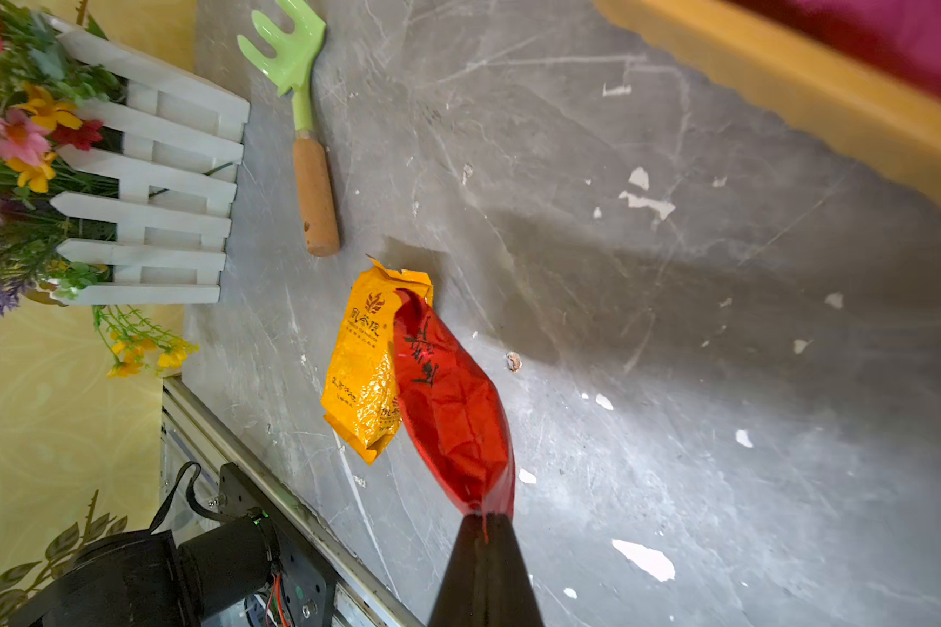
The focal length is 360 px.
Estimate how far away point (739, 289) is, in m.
0.143
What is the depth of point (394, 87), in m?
0.242
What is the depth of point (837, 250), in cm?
12.7
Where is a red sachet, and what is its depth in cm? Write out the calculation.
Pixel: (451, 408)
Edge pixels: (405, 426), (492, 385)
Size in pixels = √((492 - 405)² + (426 - 385)²) = 96 px
Real size ≈ 3.0 cm
Depth = focal length × real size / size in pixels = 360 × 3.0 / 96 = 11.2 cm
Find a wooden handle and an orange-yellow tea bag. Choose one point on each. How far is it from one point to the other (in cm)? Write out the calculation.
Wooden handle: pixel (307, 152), depth ≈ 26.9 cm
Orange-yellow tea bag: pixel (357, 399), depth ≈ 21.6 cm
Difference in the image plane ≈ 17.0 cm
Depth difference = 26.9 - 21.6 = 5.3 cm
Distance = √(difference in the image plane² + depth difference²) = √(17.0² + 5.3²) = 17.8 cm
